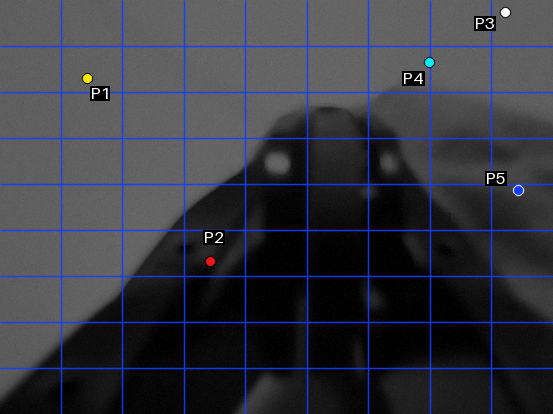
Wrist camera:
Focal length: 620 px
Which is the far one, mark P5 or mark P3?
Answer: Mark P3
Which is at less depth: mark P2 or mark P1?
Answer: Mark P2
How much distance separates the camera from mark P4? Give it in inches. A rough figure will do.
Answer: 20 in
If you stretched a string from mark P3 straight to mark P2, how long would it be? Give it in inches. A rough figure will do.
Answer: 22 in
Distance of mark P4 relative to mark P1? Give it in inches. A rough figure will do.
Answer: 10 in
